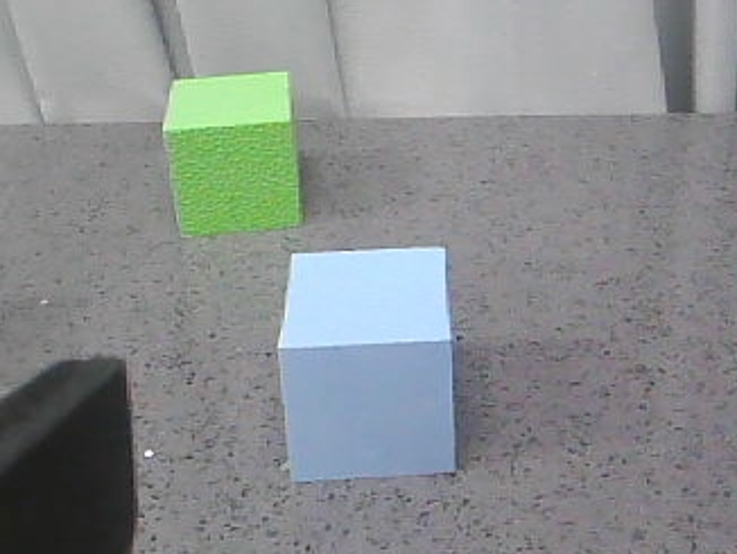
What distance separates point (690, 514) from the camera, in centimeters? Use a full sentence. The distance from the camera to point (690, 514) is 38.9 centimeters.
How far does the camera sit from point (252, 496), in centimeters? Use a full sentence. The depth of point (252, 496) is 41.7 centimeters.
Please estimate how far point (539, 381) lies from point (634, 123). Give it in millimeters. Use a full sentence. The distance separating point (539, 381) and point (634, 123) is roughly 250 millimeters.
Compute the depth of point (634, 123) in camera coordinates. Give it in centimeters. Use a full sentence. The range from the camera to point (634, 123) is 64.6 centimeters.
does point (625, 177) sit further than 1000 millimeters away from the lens No.
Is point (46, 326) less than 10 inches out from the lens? No.
